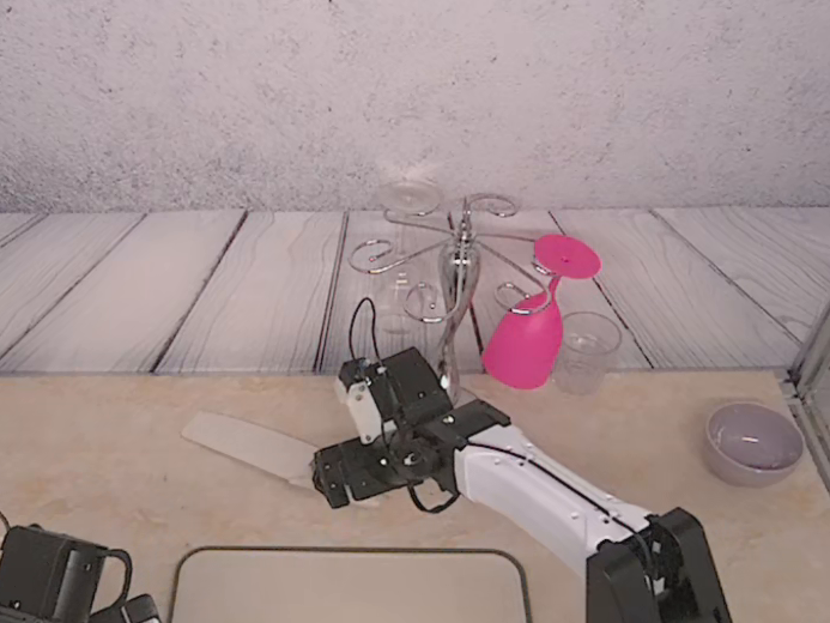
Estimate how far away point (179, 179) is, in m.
1.050
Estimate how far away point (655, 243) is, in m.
1.116
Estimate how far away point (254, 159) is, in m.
1.036
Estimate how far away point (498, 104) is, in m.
0.985
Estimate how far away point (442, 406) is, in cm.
86.5
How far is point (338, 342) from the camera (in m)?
1.239
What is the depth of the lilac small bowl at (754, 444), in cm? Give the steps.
Physical span ≈ 13.3 cm
Edge pixels: (702, 444), (807, 444)
Span in the image = 807 − 702 = 105 px
Focal length ≈ 900 px
Distance from the camera = focal length × physical span / span in the image = 900 × 13.3 / 105 = 114.0 cm
